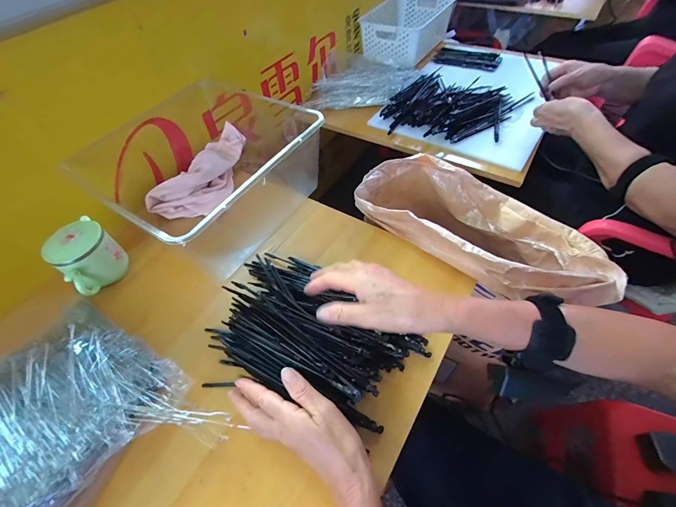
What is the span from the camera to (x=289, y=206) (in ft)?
1.937

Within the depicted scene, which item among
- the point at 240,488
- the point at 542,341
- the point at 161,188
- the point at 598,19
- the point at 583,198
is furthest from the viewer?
the point at 598,19

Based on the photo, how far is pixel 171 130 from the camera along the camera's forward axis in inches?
23.48

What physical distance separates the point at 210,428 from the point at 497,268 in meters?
0.381

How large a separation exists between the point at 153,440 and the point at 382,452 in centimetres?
26.0

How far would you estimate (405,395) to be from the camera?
37.7cm

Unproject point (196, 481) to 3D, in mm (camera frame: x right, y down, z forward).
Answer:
(-156, 252, 348)

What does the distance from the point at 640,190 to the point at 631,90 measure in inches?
11.08

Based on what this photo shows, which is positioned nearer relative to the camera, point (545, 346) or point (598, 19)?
point (545, 346)

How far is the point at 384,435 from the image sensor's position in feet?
1.147

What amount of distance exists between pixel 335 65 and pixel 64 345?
2.924 ft

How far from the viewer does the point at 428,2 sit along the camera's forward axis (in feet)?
3.356

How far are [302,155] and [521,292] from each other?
16.02 inches

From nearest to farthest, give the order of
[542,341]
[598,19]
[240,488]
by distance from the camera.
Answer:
[542,341] → [240,488] → [598,19]

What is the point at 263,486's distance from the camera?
336 mm

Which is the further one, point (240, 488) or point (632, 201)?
point (632, 201)

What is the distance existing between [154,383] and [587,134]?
75.0cm

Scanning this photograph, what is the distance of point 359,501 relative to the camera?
0.271 metres

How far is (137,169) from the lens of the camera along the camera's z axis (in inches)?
22.39

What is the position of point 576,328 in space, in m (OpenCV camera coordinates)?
(0.215, 0.068, 0.284)

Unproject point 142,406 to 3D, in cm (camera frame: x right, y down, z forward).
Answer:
(-21.7, 17.0, 35.0)

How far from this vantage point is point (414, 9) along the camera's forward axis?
1.053m
